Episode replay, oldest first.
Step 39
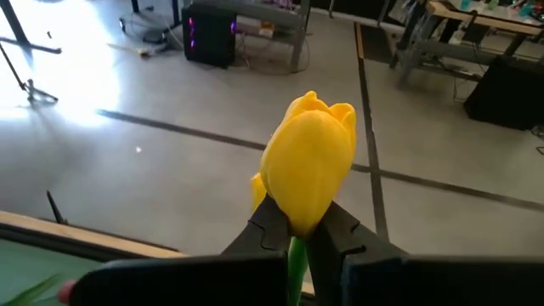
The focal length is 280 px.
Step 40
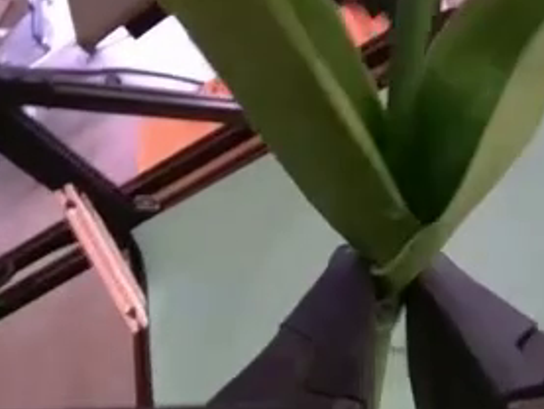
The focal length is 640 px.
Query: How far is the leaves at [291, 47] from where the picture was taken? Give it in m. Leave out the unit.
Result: 0.08
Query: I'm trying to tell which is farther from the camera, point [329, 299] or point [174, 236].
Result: point [174, 236]
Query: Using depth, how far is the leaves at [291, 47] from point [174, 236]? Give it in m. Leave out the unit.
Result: 0.59
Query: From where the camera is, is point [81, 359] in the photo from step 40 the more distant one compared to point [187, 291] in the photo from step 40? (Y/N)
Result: Y.
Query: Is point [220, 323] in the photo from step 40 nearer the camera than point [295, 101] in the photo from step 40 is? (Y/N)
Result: N.
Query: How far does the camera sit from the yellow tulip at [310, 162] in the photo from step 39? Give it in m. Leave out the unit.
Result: 0.08
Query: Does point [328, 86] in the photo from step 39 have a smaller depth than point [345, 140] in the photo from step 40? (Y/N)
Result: N.
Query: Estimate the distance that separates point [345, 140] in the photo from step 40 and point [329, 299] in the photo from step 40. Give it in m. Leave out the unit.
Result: 0.02
